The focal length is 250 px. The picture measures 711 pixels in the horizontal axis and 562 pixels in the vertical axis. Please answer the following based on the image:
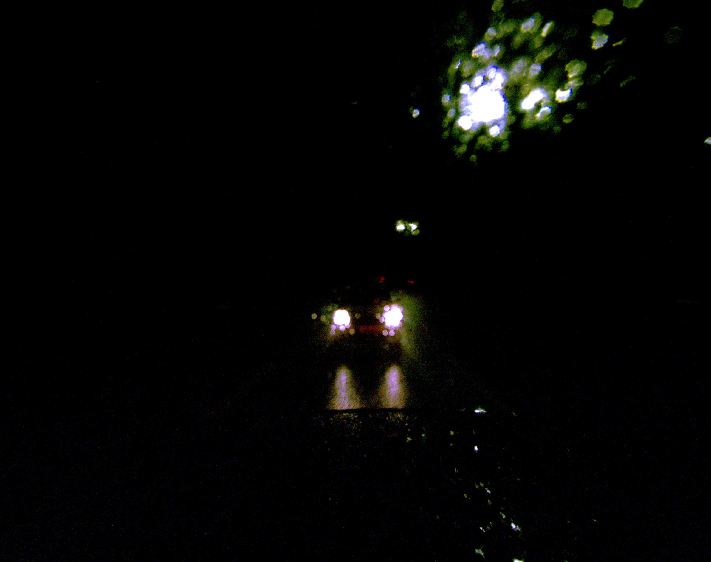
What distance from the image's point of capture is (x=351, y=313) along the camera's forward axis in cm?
598

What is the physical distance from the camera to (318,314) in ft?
40.7

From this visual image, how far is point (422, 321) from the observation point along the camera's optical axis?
30.9 ft

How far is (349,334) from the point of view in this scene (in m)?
5.58

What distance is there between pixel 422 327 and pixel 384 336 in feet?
11.3

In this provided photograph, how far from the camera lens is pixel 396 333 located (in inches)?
213

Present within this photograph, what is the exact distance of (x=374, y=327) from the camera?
5384 millimetres

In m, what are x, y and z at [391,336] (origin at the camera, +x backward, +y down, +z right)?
(-5.45, 1.14, 0.75)

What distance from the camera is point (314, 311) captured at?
13.2 metres

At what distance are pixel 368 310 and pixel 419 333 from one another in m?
2.86

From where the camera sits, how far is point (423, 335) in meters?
7.22

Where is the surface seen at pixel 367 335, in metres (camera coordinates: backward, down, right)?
(-5.37, 1.11, 0.24)

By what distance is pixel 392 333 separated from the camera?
5452 millimetres

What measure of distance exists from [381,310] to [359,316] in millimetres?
771

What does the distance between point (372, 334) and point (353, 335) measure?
0.42 metres

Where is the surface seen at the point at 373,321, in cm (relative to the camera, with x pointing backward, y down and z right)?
(-548, 83, 36)
